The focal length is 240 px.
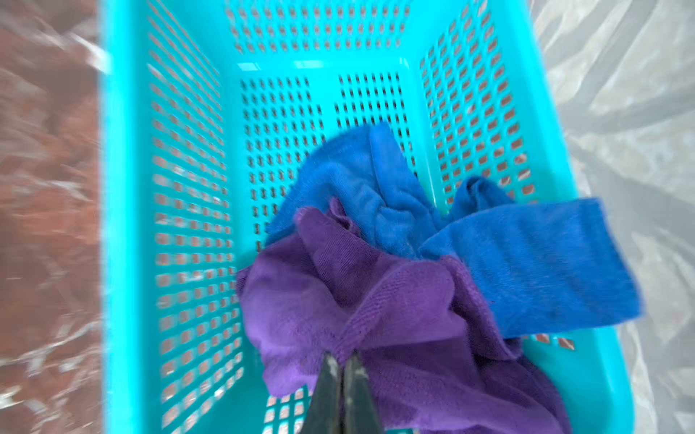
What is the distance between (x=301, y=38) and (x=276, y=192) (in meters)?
0.140

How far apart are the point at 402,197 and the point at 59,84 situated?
0.331 meters

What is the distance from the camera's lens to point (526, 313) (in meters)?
0.150

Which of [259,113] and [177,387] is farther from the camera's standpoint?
[259,113]

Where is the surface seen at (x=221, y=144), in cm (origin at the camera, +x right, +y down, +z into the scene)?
(-10.2, -6.1, 21.4)

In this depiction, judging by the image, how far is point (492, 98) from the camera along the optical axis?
0.186m

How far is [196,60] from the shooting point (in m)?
0.194

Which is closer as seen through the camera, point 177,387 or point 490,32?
point 177,387

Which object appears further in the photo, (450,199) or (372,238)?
(450,199)

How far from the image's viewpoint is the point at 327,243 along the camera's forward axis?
16.2 centimetres

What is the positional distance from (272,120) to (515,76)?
201mm

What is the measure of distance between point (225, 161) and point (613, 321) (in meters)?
0.274

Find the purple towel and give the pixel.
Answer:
(312, 300)

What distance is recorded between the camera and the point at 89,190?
0.216 m

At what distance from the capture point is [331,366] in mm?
81

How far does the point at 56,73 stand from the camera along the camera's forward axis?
0.227 m

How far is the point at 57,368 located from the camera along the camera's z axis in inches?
7.63

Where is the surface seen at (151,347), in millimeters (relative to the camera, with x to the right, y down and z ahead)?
(-89, 58, 117)
